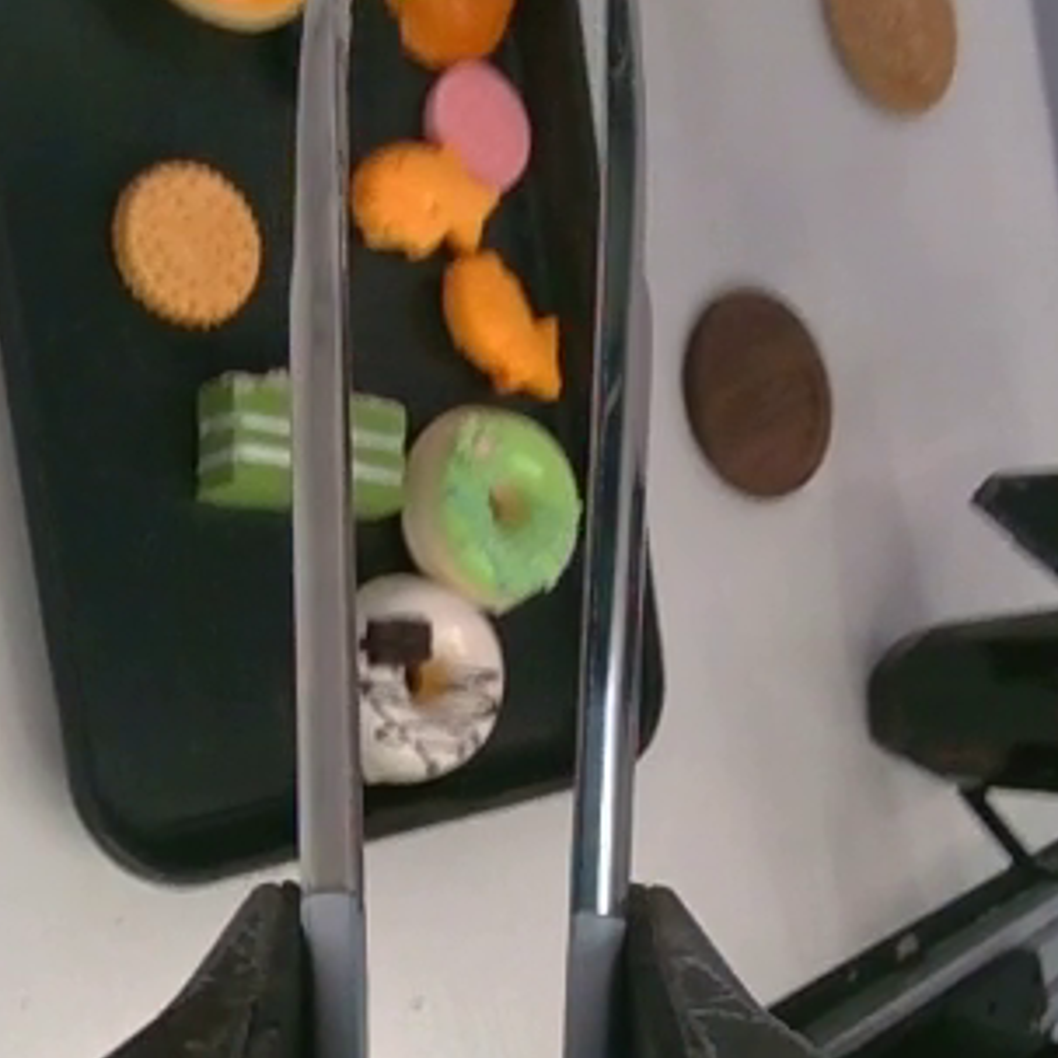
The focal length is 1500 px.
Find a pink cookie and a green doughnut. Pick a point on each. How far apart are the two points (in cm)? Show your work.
Pink cookie: pixel (476, 120), depth: about 54.3 cm
Green doughnut: pixel (487, 487), depth: about 51.7 cm
Gap across the image: about 13.8 cm
Depth gap = 54.3 - 51.7 = 2.6 cm
Distance = sqrt(gap across the image^2 + depth gap^2) = sqrt(13.8^2 + 2.6^2) = 14.0 cm
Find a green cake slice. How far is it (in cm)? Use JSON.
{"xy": [239, 410], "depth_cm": 46.1}
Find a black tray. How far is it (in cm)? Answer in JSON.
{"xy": [106, 85], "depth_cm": 46.2}
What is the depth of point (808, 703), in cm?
66.9
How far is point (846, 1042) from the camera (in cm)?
66.9
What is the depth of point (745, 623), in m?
0.643
